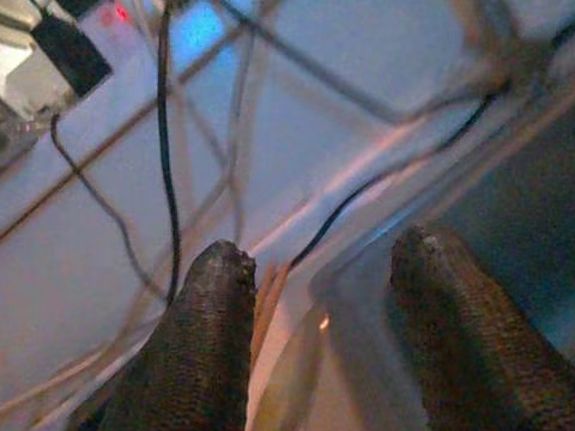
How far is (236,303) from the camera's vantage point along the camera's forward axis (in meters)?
0.082

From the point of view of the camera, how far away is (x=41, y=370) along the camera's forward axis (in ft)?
1.541

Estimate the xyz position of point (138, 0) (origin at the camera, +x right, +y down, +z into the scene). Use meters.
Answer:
(-0.118, -0.170, 0.387)

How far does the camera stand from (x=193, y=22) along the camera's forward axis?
15.40 inches

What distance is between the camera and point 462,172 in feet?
1.298

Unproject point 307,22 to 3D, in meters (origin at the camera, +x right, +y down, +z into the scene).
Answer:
(0.017, -0.164, 0.415)

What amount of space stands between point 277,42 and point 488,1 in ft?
0.571

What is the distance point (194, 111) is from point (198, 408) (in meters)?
0.385

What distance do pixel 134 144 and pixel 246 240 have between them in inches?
5.27

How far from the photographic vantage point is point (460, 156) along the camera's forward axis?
1.380 ft

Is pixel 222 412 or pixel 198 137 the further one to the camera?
pixel 198 137

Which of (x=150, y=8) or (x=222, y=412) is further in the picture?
(x=150, y=8)

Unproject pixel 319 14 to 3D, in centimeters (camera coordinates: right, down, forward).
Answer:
(2.7, -17.0, 41.5)

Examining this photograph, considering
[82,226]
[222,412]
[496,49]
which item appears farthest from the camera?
[82,226]

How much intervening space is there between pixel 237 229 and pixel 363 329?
7.27 inches

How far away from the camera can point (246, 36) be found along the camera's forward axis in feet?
1.335

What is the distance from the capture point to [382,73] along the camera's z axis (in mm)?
430

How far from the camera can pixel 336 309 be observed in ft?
1.192

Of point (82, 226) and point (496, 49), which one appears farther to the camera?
point (82, 226)

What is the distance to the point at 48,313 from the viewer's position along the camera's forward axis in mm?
455

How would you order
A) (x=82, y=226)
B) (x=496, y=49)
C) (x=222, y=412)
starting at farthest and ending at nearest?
(x=82, y=226)
(x=496, y=49)
(x=222, y=412)

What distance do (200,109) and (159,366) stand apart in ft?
1.242

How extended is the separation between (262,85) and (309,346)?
22.7 centimetres
